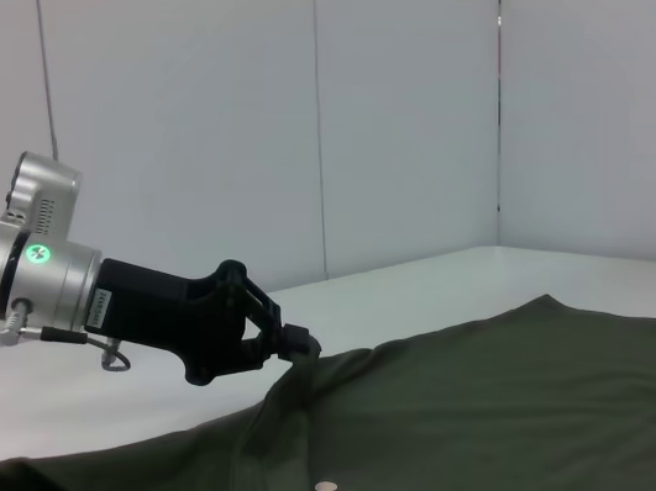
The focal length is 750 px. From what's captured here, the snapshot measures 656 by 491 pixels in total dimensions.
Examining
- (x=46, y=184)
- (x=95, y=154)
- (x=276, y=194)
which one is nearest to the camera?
(x=46, y=184)

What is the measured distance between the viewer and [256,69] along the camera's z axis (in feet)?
3.385

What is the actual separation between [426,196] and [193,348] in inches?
33.23

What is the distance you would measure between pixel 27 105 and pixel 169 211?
0.694 ft

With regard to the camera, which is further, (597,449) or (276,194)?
(276,194)

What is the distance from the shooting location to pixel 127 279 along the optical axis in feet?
1.467

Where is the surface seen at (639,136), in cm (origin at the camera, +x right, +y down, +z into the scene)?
(46.5, -16.3, 113.5)

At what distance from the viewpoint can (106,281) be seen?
1.445 feet

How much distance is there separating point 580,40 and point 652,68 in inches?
5.29

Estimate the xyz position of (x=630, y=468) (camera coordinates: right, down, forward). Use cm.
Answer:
(18.6, 13.7, 46.3)

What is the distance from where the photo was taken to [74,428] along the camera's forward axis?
0.580 m

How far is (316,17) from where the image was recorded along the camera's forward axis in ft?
3.570

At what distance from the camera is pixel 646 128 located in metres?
1.124

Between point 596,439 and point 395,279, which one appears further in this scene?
point 395,279

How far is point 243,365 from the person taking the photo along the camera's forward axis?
1.593 ft

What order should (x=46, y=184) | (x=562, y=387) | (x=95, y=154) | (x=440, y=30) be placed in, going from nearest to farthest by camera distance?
(x=46, y=184), (x=562, y=387), (x=95, y=154), (x=440, y=30)

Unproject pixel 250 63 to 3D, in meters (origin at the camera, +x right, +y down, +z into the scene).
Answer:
(-0.106, -0.248, 1.025)

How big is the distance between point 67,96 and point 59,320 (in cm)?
52.0

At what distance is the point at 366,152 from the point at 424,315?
0.370 metres

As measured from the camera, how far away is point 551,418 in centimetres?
54.6

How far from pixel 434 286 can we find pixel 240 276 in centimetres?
59.5

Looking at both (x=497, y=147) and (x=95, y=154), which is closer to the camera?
(x=95, y=154)

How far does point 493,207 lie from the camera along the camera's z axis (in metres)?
1.359
